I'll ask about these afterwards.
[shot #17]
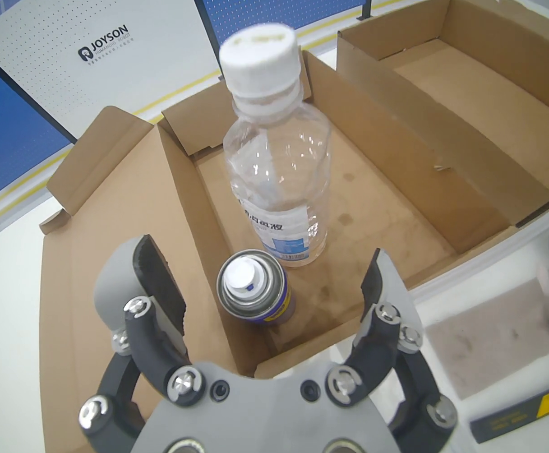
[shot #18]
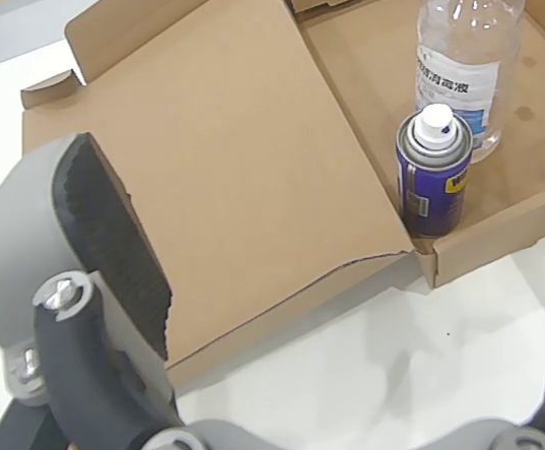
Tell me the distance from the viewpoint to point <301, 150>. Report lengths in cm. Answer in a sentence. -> Measured from the camera, point <301, 150> is 33 centimetres away.
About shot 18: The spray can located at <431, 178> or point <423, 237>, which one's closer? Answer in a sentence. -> For point <423, 237> versus the spray can located at <431, 178>, closer to the camera is the spray can located at <431, 178>.
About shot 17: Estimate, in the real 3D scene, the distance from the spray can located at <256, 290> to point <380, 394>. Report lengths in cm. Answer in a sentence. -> The actual distance between the spray can located at <256, 290> and point <380, 394> is close to 15 centimetres.
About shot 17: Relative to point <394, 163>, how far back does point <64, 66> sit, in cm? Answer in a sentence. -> The difference in camera distance, point <64, 66> minus point <394, 163>, is 120 centimetres.
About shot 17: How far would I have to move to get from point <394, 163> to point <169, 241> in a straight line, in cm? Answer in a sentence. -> The Euclidean distance from point <394, 163> to point <169, 241> measures 24 centimetres.
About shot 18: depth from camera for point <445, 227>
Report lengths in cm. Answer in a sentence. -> Point <445, 227> has a depth from the camera of 32 centimetres.
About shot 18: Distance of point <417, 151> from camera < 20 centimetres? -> No.
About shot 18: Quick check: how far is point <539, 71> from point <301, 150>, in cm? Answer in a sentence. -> The vector from point <539, 71> to point <301, 150> has a length of 22 centimetres.
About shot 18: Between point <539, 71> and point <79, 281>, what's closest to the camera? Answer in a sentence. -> The nearer to the camera, of point <539, 71> and point <79, 281>, is point <79, 281>.
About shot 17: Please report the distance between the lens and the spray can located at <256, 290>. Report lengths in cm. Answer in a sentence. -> The z-distance from the camera to the spray can located at <256, 290> is 12 centimetres.
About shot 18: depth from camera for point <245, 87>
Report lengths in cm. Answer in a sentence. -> The distance between the lens and point <245, 87> is 37 centimetres.
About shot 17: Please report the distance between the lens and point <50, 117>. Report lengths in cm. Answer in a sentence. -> Measured from the camera, point <50, 117> is 162 centimetres away.
